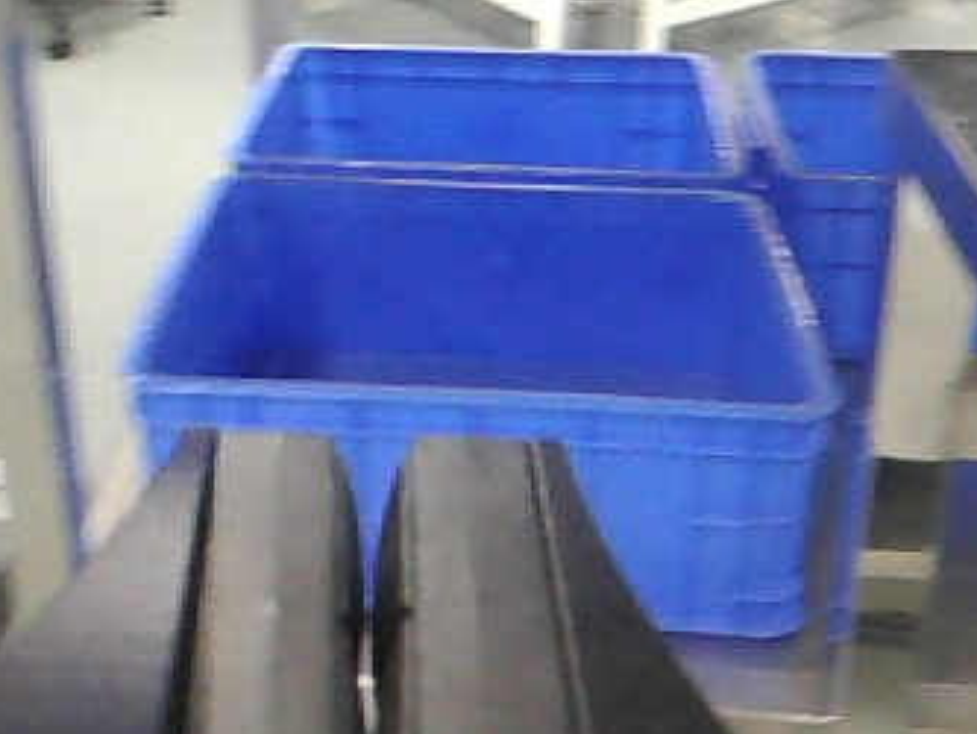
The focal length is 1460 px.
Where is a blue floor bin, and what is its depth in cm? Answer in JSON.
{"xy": [629, 324], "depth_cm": 113.4}
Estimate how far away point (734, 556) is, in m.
0.840
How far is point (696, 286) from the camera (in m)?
1.119
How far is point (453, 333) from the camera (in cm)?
114.3
